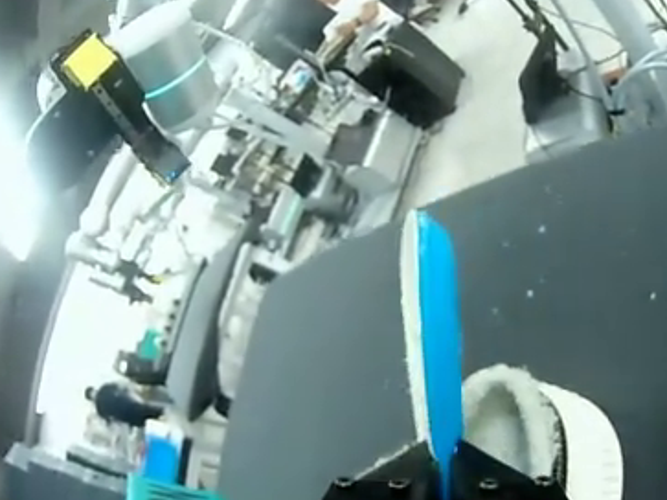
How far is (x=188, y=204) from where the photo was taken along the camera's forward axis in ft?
15.734

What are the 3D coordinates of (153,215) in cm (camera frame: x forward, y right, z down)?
(212.8, -108.0, -22.8)

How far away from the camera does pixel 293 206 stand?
10.792ft

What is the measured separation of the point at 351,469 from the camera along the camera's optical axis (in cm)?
26.7

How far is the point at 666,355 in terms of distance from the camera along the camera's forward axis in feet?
0.376

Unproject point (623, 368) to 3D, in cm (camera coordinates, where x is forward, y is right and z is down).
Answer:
(13.1, 12.6, 5.1)

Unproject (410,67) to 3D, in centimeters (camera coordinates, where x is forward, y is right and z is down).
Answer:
(191.7, 35.2, -99.7)

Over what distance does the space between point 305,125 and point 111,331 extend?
3652 mm

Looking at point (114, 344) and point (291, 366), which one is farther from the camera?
point (114, 344)

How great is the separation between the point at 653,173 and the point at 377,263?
0.851 ft

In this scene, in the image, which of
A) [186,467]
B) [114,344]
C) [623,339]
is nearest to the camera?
[623,339]

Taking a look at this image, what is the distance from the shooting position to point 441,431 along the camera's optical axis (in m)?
0.092

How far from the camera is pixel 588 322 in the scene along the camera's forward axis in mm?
157

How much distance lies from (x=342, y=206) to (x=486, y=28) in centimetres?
165.7

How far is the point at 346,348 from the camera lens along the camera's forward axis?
352mm

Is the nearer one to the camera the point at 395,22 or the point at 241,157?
the point at 395,22

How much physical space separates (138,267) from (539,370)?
57.55 inches

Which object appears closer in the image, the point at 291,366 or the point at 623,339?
the point at 623,339

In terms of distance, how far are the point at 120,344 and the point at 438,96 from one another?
4.340m

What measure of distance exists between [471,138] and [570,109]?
94.4 centimetres

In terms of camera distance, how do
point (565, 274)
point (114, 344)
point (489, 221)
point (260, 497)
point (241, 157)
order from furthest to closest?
point (114, 344)
point (241, 157)
point (260, 497)
point (489, 221)
point (565, 274)

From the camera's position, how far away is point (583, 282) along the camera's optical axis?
6.73 inches

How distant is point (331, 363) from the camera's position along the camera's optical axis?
365mm
